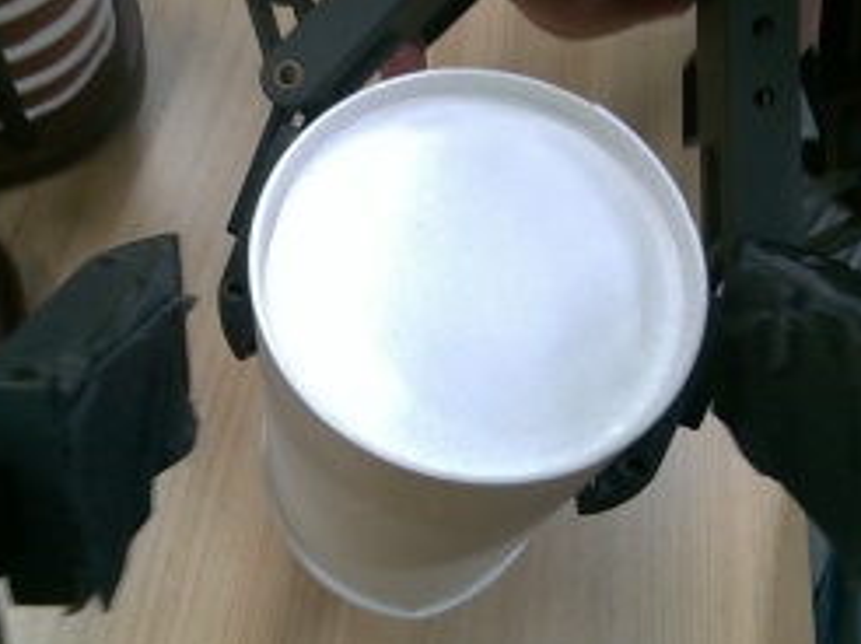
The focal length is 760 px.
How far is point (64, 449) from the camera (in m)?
0.068
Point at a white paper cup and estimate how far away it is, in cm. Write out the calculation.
Pixel: (481, 288)
Opposite edges: (285, 161), (590, 474)
Span in pixels = √((590 − 285)² + (474 − 161)²) = 437 px
Actual span ≈ 4.7 cm
Distance from the camera = focal length × actual span / span in pixels = 760 × 4.7 / 437 = 8.2 cm
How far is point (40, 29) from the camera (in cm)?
19.4
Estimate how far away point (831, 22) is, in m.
0.116
